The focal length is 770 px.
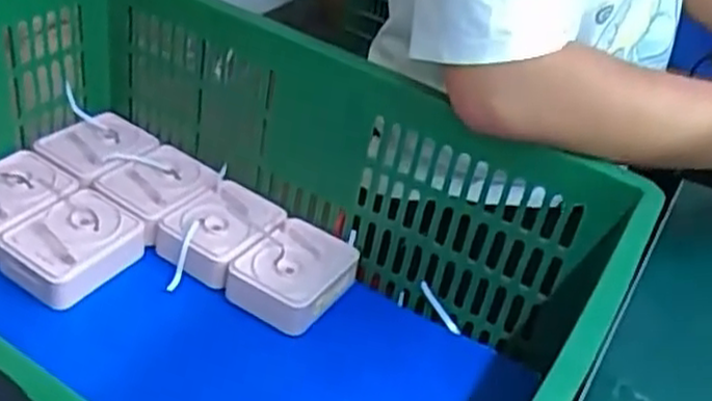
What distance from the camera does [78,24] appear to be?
0.874 metres

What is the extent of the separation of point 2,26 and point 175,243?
299 mm

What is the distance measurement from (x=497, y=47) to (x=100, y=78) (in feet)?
1.657

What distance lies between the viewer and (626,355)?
1.952 feet

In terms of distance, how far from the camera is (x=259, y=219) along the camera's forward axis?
0.835 meters

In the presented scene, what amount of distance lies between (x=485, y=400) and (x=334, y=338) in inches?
6.17

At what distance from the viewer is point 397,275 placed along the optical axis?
2.771 feet

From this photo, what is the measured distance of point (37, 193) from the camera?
32.34 inches

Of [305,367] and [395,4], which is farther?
[395,4]

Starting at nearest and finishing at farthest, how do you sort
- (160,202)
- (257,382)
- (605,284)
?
1. (605,284)
2. (257,382)
3. (160,202)

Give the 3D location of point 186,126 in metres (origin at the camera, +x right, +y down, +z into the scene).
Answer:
(-0.206, -0.090, 0.930)

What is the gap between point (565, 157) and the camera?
0.677m

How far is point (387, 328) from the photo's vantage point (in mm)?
799

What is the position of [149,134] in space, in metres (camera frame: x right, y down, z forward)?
(-0.259, -0.082, 0.953)

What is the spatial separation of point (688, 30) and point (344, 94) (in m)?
0.502

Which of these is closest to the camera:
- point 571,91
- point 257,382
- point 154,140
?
point 571,91

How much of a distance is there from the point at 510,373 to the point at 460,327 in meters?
0.072

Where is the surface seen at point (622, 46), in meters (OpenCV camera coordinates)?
(0.292, -0.170, 0.867)

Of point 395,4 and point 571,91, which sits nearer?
point 571,91

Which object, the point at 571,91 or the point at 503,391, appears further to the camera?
the point at 503,391

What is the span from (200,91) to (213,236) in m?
0.176

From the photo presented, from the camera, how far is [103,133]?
0.922 metres

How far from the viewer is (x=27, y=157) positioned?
2.787 ft
